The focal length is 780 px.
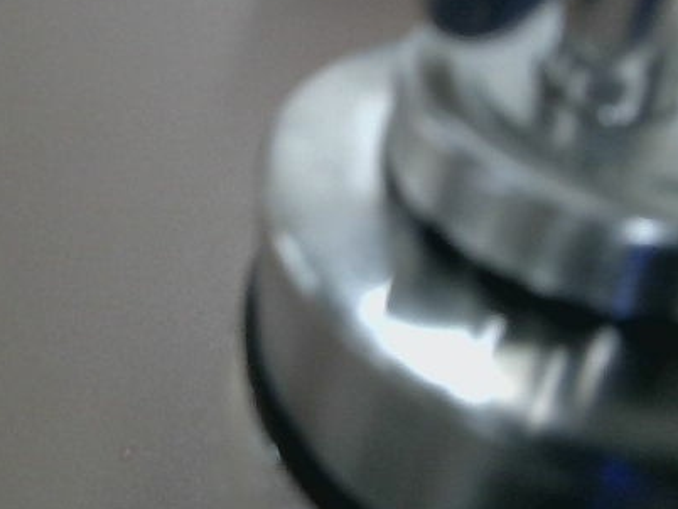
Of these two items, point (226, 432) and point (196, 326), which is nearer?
point (226, 432)

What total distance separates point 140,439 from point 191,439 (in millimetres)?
14

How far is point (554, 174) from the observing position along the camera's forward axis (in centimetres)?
21.1

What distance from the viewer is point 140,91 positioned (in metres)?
0.335

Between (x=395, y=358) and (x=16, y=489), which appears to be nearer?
(x=395, y=358)

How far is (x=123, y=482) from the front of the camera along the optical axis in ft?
0.694

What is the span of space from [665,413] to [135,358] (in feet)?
0.488

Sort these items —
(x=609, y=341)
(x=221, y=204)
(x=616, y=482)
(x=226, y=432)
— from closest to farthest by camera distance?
1. (x=616, y=482)
2. (x=609, y=341)
3. (x=226, y=432)
4. (x=221, y=204)

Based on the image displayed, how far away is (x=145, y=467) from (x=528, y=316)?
11.0 cm

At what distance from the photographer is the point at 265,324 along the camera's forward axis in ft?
0.768

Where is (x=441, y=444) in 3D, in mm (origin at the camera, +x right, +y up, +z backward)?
(23, -42, -175)

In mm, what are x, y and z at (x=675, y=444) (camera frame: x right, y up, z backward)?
(73, -41, -172)

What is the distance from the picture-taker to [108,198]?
0.287 meters

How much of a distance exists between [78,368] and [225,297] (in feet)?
0.165

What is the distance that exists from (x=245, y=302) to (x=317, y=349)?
0.056 meters

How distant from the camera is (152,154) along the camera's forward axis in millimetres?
307

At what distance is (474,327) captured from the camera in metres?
0.191

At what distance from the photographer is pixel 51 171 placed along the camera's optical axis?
29.4cm

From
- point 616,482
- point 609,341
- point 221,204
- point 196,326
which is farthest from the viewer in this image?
point 221,204

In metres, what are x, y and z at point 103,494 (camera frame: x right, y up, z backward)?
(-0.061, -0.063, -0.209)

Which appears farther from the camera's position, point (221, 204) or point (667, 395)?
point (221, 204)

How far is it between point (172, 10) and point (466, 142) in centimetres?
21.8

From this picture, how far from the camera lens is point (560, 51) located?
221 millimetres
